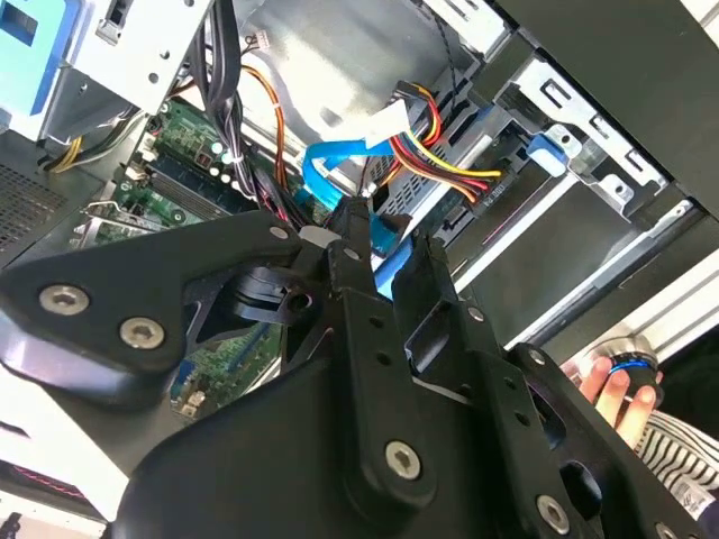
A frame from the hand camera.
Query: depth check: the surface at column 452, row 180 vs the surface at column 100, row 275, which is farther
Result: The surface at column 452, row 180
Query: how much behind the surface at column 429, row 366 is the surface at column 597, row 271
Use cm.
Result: Roughly 8.9 centimeters
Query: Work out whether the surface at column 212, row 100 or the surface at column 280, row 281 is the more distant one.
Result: The surface at column 212, row 100
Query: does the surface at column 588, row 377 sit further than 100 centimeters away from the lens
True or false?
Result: False
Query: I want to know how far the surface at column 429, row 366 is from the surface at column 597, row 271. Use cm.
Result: Roughly 12.9 centimeters
